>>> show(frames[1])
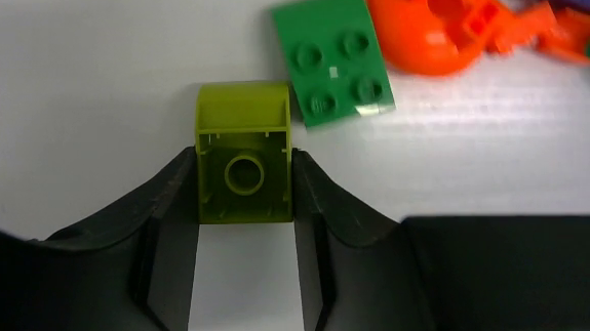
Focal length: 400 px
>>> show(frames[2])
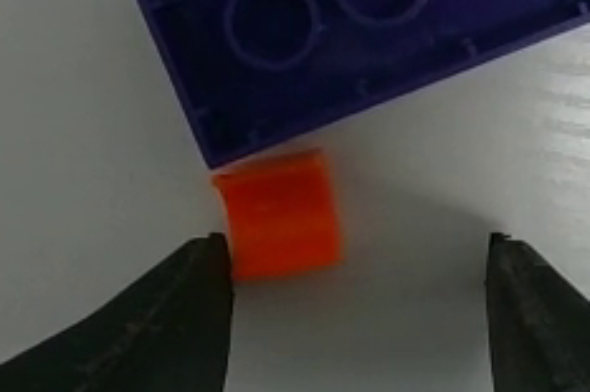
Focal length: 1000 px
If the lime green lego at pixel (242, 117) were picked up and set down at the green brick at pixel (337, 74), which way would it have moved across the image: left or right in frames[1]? Right.
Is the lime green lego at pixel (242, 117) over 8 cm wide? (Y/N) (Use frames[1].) N.
